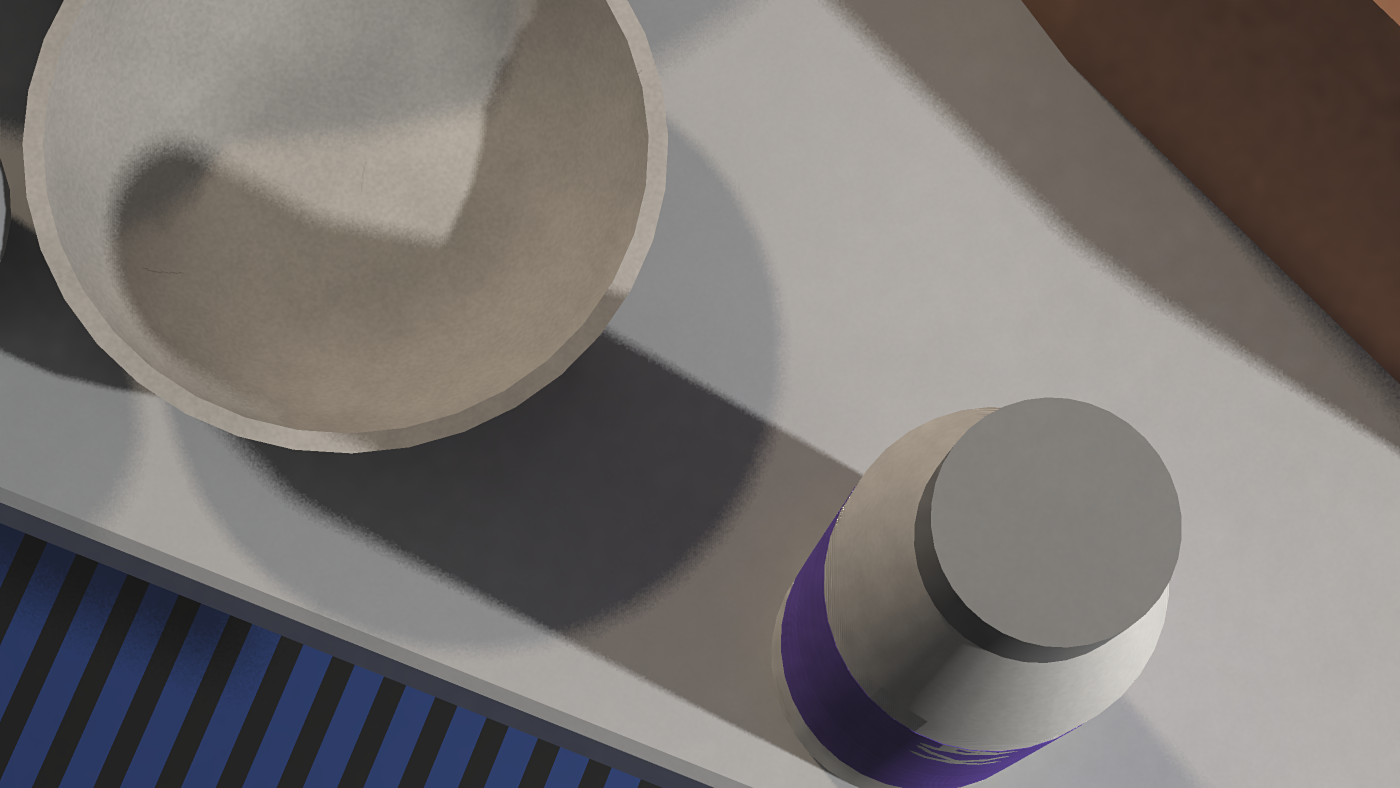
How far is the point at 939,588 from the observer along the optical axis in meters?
0.337

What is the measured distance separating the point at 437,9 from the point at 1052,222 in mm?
106

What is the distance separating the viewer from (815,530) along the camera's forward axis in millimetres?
448

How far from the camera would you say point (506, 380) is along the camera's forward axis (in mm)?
427

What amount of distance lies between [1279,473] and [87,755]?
997 millimetres

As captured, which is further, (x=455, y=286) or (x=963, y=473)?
(x=455, y=286)

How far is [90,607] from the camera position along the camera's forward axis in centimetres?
137.8

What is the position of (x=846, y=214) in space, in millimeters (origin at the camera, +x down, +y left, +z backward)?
(-29, -24, -461)

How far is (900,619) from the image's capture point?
1.160 ft

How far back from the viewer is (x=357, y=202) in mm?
451

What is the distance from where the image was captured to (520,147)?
45.4cm

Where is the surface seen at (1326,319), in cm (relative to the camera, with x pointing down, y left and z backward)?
(-1.2, -10.2, -46.3)

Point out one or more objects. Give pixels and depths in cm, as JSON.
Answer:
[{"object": "bowl", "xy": [345, 202], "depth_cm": 45.0}]

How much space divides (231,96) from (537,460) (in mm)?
76

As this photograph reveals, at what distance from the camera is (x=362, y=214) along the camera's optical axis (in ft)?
1.477

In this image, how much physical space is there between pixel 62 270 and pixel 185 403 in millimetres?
27

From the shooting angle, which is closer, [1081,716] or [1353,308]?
[1081,716]

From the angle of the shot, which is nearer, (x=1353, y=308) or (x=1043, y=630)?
(x=1043, y=630)
